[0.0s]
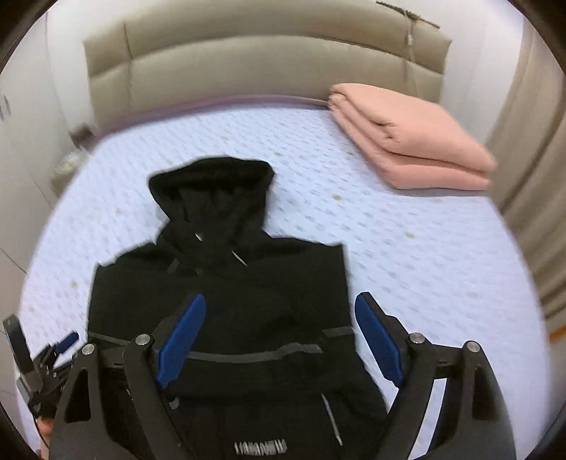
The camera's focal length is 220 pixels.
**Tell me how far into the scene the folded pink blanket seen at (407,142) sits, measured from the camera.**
Maybe 49.1 centimetres.

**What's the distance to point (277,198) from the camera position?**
About 51.7 centimetres.

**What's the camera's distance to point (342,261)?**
Approximately 37.6 centimetres.

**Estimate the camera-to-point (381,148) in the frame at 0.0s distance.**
56.5 centimetres from the camera.

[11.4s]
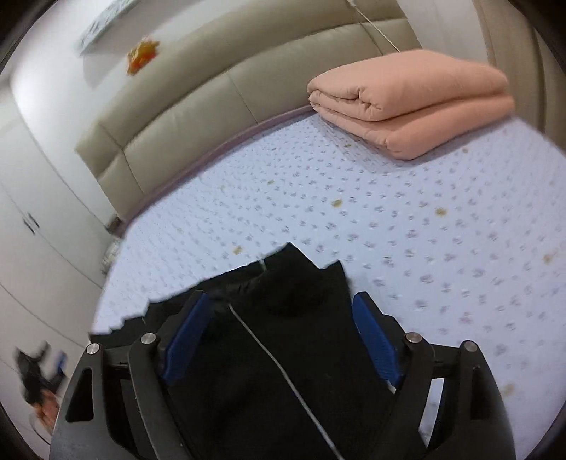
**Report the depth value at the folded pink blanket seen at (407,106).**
The folded pink blanket seen at (407,106) sits about 36.5 centimetres away.

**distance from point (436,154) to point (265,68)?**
approx 72.5 centimetres

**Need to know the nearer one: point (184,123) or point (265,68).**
Point (265,68) sits closer.

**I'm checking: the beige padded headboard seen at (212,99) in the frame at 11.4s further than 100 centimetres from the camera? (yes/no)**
no

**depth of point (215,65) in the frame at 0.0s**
66.7 centimetres, roughly.

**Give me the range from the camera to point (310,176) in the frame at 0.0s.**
It's 57.5 centimetres away.

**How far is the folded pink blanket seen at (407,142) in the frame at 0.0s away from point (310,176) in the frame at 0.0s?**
Somewhere around 30.1 centimetres.

